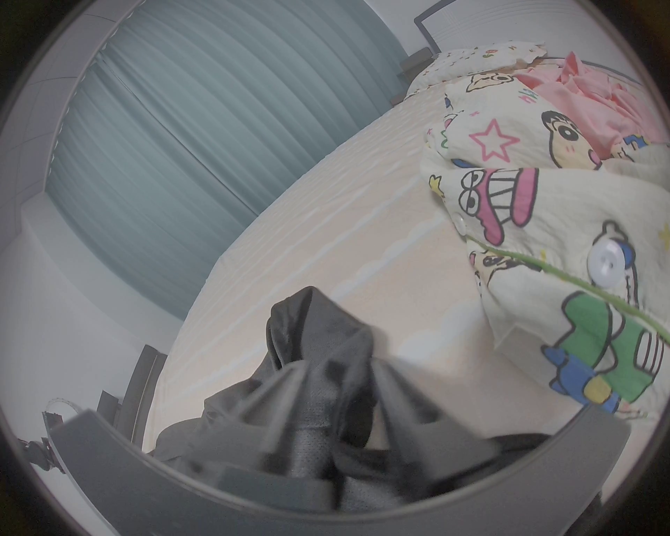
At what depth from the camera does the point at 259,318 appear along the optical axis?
0.22m

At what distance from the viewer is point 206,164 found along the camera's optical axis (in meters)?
1.01

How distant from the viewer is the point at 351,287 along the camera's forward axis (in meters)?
0.15

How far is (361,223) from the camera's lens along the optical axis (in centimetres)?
20.8

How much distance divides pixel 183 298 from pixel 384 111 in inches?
101.13

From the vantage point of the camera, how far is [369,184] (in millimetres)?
270

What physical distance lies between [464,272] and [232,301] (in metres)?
0.38

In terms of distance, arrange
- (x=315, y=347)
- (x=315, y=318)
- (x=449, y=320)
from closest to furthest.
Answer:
(x=449, y=320) < (x=315, y=347) < (x=315, y=318)

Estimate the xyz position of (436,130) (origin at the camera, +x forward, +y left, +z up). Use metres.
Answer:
(0.115, -0.085, 0.114)

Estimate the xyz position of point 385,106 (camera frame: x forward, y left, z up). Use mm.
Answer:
(1050, -379, 1211)

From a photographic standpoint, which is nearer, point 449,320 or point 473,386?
point 473,386

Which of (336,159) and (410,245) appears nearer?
(410,245)

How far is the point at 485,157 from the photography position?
2.92 inches

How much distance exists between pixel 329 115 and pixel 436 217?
1.35 m

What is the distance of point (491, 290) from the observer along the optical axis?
0.06m

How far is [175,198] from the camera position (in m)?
1.08

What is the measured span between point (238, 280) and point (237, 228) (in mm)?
1139

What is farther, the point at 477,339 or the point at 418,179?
the point at 418,179

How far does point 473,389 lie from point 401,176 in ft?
0.80

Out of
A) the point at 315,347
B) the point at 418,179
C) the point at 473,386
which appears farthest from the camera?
the point at 418,179

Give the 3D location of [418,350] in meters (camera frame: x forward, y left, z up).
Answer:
(0.089, -0.046, -0.046)

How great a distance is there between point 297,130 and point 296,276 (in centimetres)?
126.7

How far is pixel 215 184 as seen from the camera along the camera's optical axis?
1109mm
